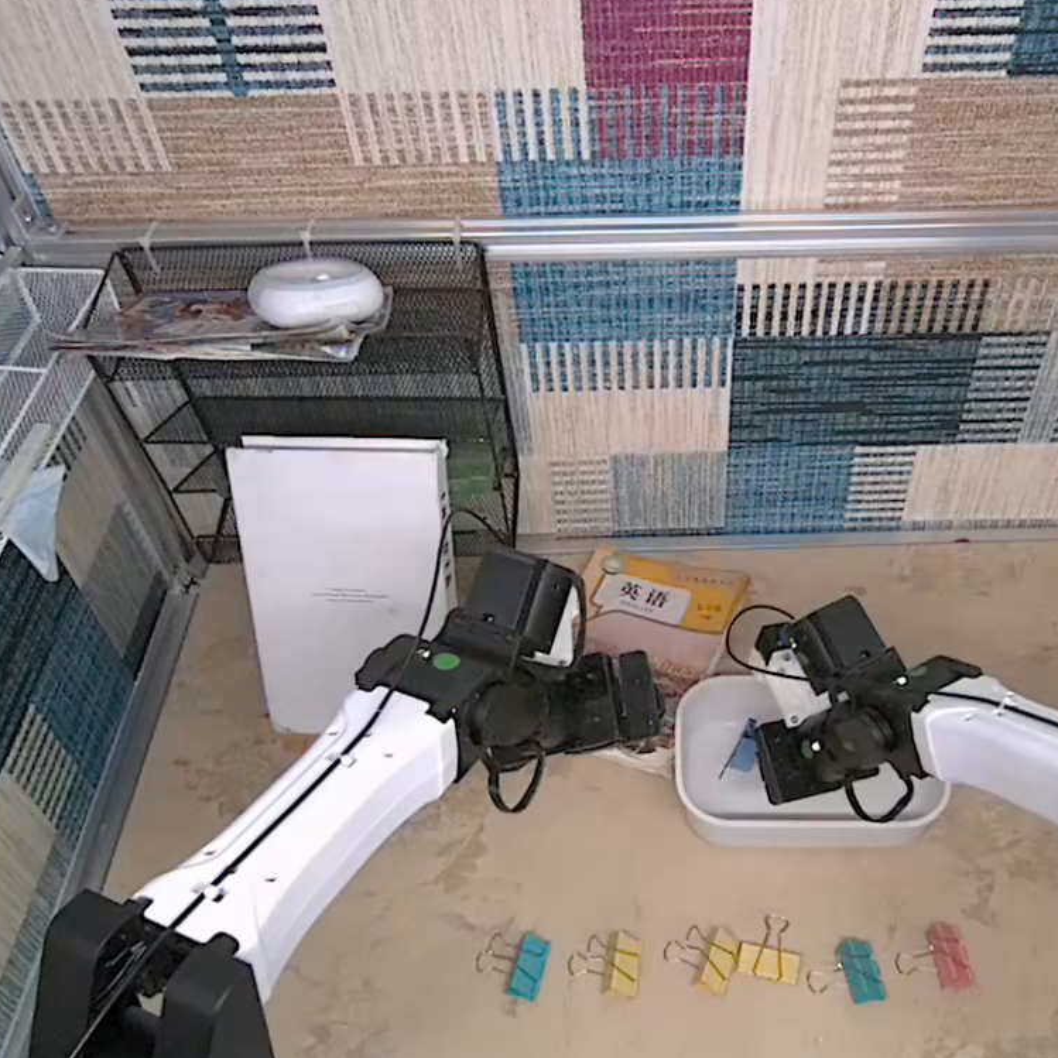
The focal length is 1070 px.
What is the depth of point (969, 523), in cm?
126.1
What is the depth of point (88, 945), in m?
0.45
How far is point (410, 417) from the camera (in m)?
1.12
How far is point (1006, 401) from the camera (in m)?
1.14
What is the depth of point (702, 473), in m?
1.21
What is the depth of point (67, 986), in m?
0.45
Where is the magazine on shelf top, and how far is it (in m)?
(222, 324), 0.920 m
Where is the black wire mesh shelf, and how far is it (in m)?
(430, 372), 1.100 m
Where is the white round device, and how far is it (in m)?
(310, 293), 0.879 m
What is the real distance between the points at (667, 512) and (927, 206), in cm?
43.3
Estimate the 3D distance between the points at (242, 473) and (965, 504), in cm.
79.2
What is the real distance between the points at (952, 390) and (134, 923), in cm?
94.0
